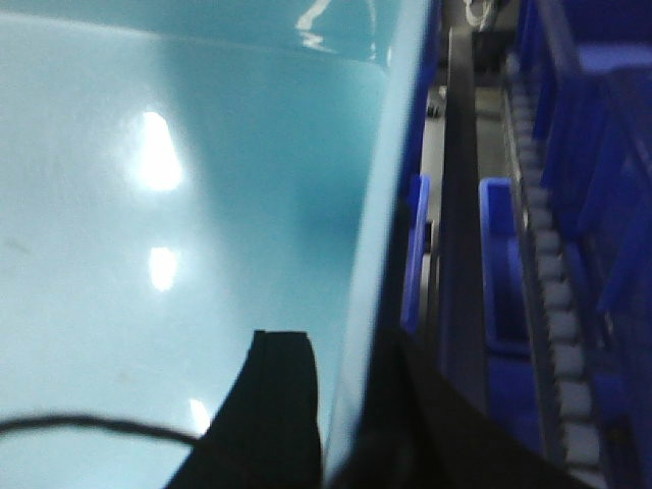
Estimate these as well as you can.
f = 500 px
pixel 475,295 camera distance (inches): 17.6
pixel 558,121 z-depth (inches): 19.5
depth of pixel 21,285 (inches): 8.2
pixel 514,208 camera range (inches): 23.9
